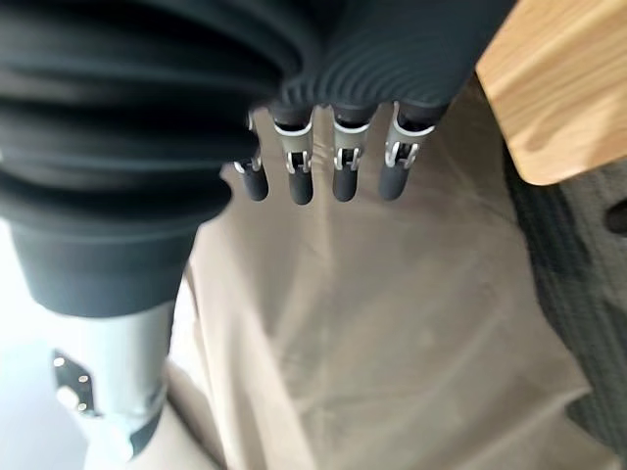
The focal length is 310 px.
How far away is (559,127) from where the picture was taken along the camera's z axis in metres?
0.211

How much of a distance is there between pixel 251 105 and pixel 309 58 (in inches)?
0.58

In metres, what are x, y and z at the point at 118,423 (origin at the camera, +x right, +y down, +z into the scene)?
(-0.059, 0.057, 0.102)

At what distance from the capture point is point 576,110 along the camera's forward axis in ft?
0.661

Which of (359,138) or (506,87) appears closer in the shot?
(359,138)

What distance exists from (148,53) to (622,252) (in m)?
0.828

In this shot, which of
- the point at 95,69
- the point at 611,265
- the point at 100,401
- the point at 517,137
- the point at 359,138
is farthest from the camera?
the point at 611,265

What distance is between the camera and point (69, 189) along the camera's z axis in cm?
5.2

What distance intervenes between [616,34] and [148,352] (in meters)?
0.294

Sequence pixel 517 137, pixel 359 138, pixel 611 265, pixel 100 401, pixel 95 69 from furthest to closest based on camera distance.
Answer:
pixel 611 265
pixel 517 137
pixel 359 138
pixel 100 401
pixel 95 69

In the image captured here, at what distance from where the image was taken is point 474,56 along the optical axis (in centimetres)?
7.2

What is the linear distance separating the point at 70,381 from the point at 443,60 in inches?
5.11

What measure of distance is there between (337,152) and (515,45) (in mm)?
176

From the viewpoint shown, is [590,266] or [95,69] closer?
[95,69]

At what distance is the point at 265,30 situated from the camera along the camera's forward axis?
0.050m

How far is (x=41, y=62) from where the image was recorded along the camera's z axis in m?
0.040

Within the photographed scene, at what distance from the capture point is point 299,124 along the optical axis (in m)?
0.129

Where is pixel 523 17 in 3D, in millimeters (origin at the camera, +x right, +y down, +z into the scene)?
(154, -160, 210)

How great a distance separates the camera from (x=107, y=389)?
0.306 ft

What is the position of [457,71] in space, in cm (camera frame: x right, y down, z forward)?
(3.8, -4.3, 7.5)

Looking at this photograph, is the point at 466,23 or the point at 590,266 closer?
the point at 466,23

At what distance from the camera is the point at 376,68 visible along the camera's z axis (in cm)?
6.9
